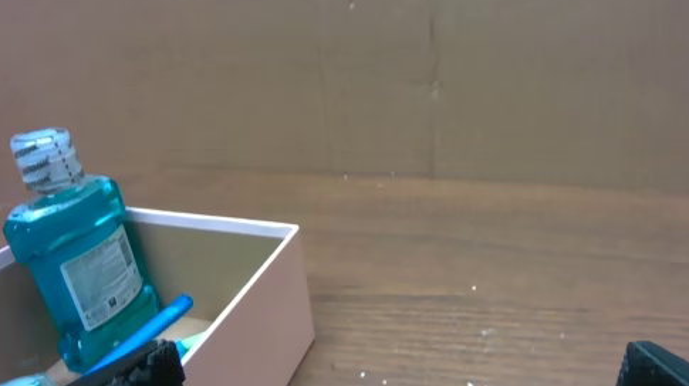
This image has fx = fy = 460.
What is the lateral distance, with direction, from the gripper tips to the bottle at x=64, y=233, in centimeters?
left by 21.0

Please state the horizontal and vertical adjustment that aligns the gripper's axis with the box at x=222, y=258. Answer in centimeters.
left by 13.1; down by 11.4

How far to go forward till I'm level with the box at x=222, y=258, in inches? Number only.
8.8

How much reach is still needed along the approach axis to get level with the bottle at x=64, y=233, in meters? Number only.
0.181

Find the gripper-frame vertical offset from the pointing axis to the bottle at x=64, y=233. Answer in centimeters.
down by 7.0

